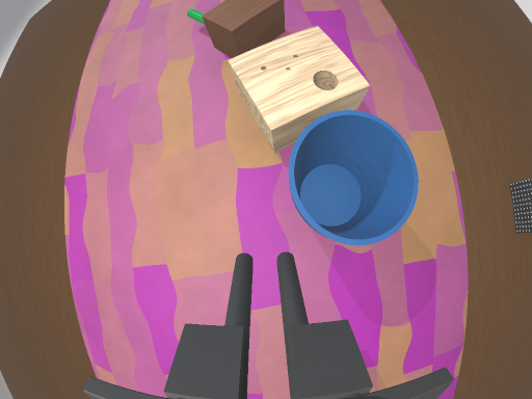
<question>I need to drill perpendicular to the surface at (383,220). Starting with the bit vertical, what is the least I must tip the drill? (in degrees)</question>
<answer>86</answer>
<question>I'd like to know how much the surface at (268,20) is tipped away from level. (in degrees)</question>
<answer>90</answer>
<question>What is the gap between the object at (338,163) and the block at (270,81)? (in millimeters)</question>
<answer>24</answer>
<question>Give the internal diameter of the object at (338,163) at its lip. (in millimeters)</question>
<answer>84</answer>
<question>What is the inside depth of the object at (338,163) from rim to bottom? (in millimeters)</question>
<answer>94</answer>
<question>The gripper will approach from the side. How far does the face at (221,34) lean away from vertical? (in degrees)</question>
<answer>0</answer>
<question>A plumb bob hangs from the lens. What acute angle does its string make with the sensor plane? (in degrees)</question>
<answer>82</answer>
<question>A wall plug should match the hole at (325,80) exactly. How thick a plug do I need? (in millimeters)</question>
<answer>23</answer>
